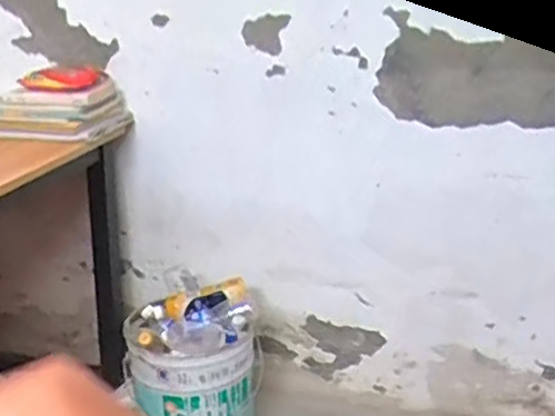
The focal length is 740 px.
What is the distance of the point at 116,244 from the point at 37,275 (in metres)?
0.295

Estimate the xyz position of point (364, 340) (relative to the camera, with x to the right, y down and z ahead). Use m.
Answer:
(0.213, 0.326, 1.815)

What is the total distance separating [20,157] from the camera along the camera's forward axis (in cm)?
159.6

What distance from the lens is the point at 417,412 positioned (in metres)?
1.813

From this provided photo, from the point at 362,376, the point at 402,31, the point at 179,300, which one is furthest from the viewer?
the point at 362,376

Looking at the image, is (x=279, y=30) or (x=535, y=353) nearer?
(x=279, y=30)

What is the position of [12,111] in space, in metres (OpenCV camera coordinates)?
(-0.590, -0.214, 1.637)

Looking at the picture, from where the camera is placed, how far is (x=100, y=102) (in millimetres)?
1629

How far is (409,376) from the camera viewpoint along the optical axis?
1819 millimetres

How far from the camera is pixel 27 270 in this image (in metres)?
2.040

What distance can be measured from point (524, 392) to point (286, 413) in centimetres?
57.1

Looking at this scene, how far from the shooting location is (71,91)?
5.224 ft

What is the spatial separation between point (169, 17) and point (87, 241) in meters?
0.608

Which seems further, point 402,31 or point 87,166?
point 87,166

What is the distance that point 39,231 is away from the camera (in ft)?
6.369

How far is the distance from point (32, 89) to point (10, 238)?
1.778 feet

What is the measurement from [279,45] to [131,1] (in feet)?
1.194

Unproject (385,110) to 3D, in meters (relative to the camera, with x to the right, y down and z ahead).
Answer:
(0.229, -0.206, 1.569)

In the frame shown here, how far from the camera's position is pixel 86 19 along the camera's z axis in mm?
1722

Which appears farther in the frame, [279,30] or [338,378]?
[338,378]

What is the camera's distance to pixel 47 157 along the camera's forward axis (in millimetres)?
1612

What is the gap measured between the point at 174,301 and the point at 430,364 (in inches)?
25.20

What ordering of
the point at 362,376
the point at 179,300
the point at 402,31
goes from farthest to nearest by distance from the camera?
the point at 362,376 > the point at 179,300 > the point at 402,31
